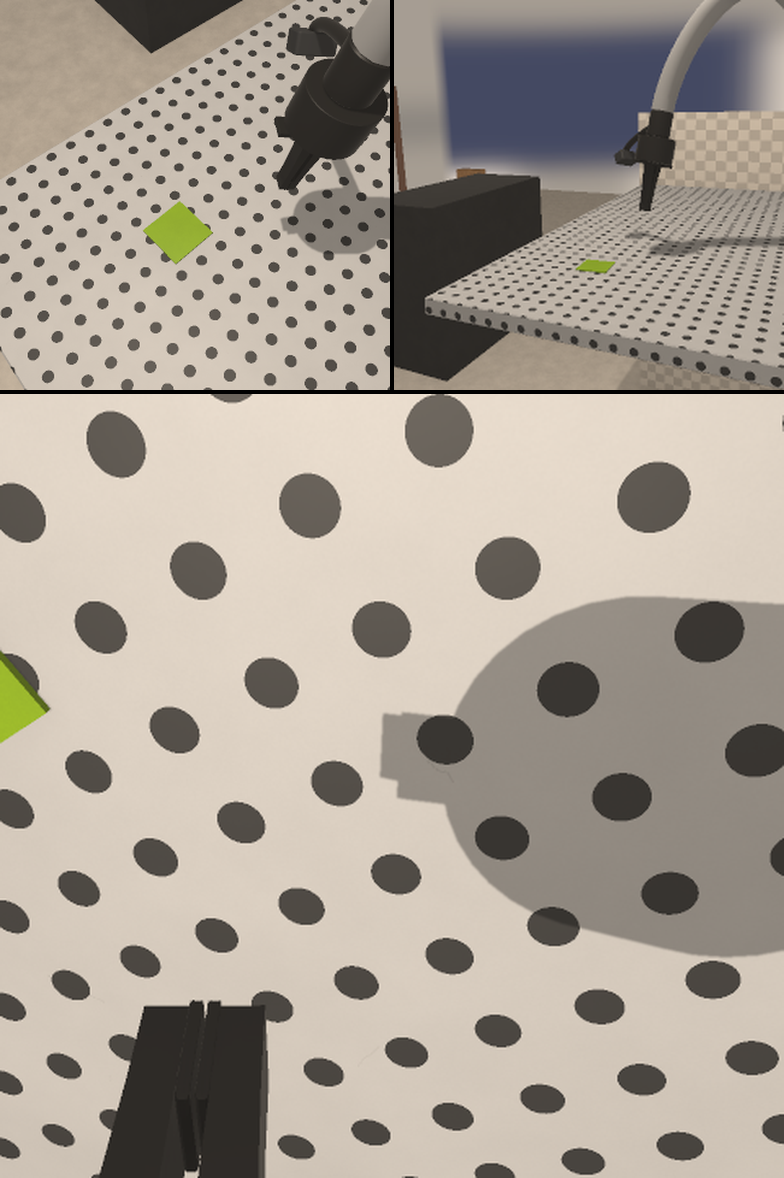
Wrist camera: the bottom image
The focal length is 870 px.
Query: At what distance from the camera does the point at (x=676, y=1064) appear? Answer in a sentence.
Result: The depth of the point at (x=676, y=1064) is 23.7cm.
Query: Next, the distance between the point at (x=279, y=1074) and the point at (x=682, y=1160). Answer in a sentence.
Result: The real-world distance between the point at (x=279, y=1074) and the point at (x=682, y=1160) is approximately 12.1cm.
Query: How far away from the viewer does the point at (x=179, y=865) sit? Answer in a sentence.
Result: The point at (x=179, y=865) is at a depth of 23.0cm.
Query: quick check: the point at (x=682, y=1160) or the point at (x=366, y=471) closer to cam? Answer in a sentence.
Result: When the point at (x=682, y=1160) and the point at (x=366, y=471) are compared by distance to the camera, the closer is the point at (x=366, y=471).
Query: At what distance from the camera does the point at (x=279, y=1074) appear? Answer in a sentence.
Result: The camera depth at the point at (x=279, y=1074) is 26.9cm.
